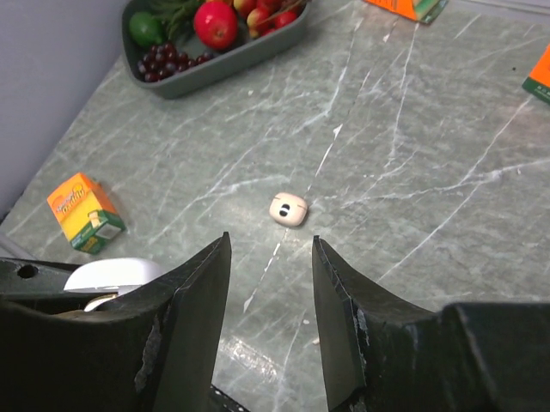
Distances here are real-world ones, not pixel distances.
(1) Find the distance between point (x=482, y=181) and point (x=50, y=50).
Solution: 773mm
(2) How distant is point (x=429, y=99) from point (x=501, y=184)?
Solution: 169mm
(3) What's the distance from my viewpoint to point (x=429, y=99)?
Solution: 526mm
